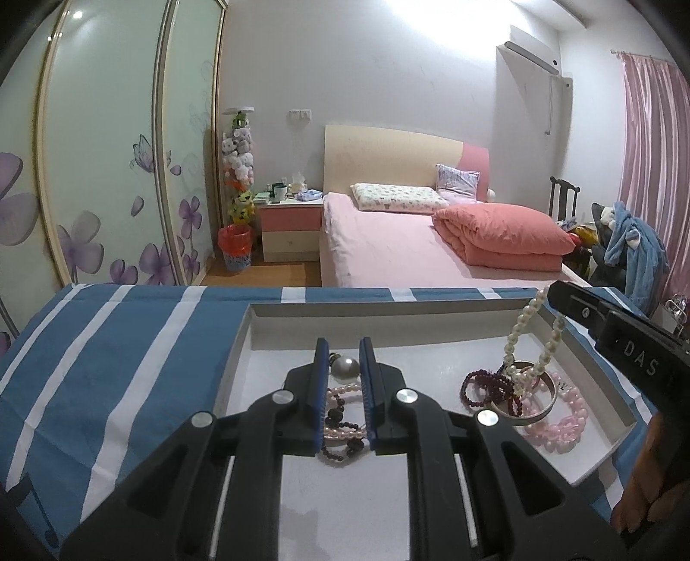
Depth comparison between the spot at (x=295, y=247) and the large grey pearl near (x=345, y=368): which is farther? The spot at (x=295, y=247), it's more distant.
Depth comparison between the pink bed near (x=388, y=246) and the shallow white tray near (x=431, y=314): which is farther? The pink bed, it's more distant.
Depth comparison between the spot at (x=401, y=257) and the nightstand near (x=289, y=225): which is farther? The nightstand near (x=289, y=225), it's more distant.
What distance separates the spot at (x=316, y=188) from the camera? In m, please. Roughly 2.017m.
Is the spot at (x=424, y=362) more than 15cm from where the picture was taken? yes
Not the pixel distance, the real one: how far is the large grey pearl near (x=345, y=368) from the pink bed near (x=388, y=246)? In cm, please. Roughly 112.8cm in a straight line.
